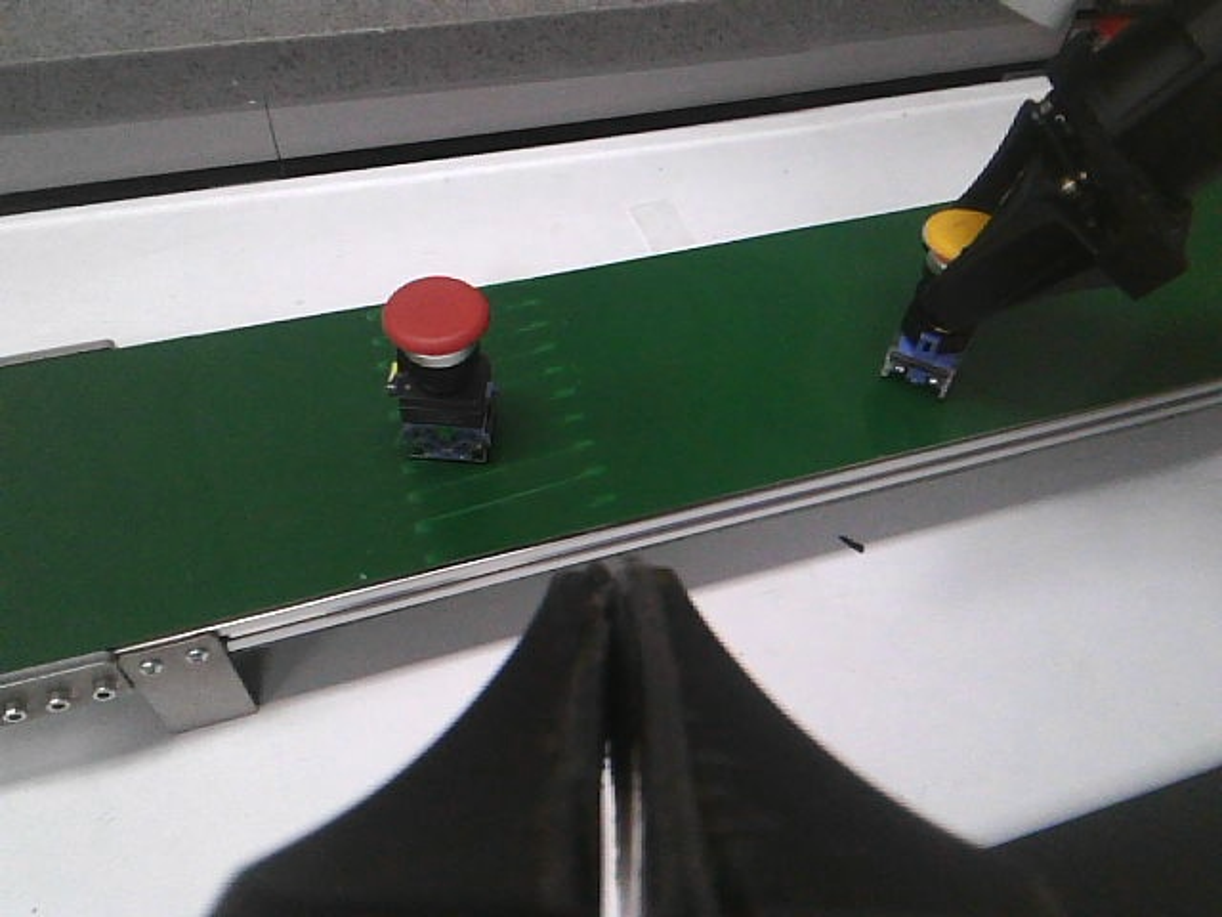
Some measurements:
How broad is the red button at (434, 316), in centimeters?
3.7 centimeters
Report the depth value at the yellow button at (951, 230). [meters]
0.374 meters
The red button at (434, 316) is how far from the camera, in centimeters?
32.9 centimeters
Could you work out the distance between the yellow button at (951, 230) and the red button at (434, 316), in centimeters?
20.6 centimeters
